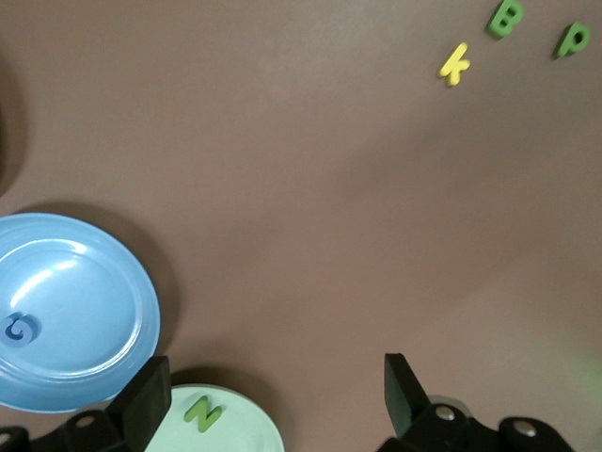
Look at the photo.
[request] From the end effector's own viewpoint, up or down to point at the green letter at (574, 41)?
[reply] up
[request] Tell me the sideways offset of the blue plate at (80, 305) relative to the end effector. Measure in millimeters. Digits only. Count left as positive.
[reply] 207
[request] How far must the arm move sideways so the gripper is aligned with the green letter at (574, 41) in millimeters? Digits only. Positive means left.
[reply] -287
[request] How far ahead of your fingertips is the blue plate at (80, 305), counting only the way the gripper faces in millimeters? Digits only.
[reply] 190
[request] Determine if the end effector, advanced 300 mm along its pointing direction, would still be short of the green letter at (574, 41).
[reply] Nope.
